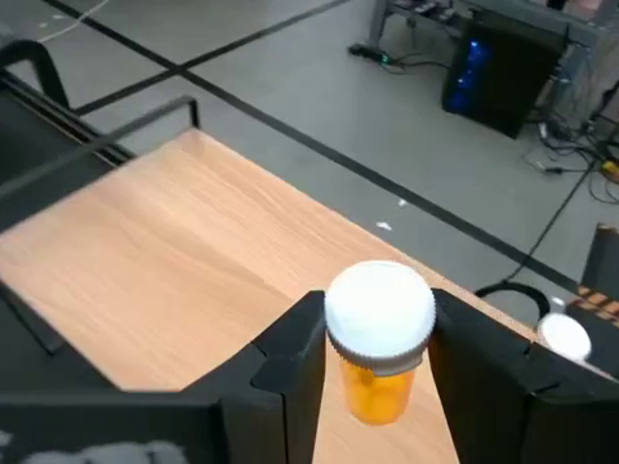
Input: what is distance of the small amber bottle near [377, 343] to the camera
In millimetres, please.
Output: About 87mm.
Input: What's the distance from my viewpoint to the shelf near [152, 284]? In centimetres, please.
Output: Maybe 28.2cm.
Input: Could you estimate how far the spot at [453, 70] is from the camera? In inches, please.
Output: About 86.8in.
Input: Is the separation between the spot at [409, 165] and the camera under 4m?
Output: yes
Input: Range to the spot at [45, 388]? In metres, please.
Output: 0.374m or so.
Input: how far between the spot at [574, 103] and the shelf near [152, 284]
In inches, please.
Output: Around 109.9in.
